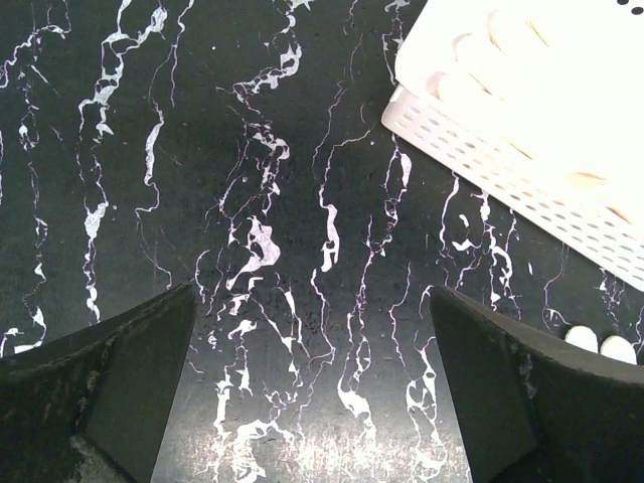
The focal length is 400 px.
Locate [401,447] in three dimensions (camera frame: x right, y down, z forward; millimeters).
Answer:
(69, 159, 307)

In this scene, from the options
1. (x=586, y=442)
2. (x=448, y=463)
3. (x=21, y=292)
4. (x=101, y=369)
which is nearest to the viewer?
(x=586, y=442)

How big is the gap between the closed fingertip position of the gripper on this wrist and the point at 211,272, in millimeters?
169

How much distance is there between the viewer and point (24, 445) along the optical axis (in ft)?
0.211

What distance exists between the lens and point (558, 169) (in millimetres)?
313

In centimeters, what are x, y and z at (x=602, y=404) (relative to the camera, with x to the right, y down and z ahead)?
(4.5, 2.5, 6.1)

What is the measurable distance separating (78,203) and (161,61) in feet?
0.412

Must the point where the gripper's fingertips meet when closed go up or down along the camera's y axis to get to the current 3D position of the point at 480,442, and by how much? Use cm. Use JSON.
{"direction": "down", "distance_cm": 3.4}

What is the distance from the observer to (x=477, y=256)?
12.63 inches

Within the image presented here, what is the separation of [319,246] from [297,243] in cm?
1.7

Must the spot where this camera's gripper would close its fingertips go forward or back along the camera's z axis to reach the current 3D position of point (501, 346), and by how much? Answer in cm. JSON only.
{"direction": "back", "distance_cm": 5.6}

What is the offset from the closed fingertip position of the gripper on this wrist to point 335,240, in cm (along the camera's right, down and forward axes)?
(1.7, -2.2, 16.1)

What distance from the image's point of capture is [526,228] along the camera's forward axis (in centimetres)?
32.6

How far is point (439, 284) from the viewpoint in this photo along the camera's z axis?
0.317 metres

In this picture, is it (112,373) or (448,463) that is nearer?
(112,373)

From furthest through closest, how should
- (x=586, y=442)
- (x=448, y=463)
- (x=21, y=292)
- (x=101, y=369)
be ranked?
(x=448, y=463)
(x=21, y=292)
(x=101, y=369)
(x=586, y=442)

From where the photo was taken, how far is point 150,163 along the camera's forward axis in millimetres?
299

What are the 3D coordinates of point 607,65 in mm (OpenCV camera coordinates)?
(239, -146, 318)

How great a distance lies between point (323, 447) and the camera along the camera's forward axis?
30.1cm

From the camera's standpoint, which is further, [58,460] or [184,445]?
[184,445]

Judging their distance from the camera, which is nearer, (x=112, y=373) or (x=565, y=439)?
(x=565, y=439)

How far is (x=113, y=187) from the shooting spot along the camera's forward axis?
11.62 inches

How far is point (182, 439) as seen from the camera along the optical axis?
291 mm

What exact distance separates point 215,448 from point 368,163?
0.814 ft

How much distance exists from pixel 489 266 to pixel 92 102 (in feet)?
1.108

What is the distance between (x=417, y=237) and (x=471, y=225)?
1.86 inches

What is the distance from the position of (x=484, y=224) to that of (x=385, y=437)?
0.187 metres
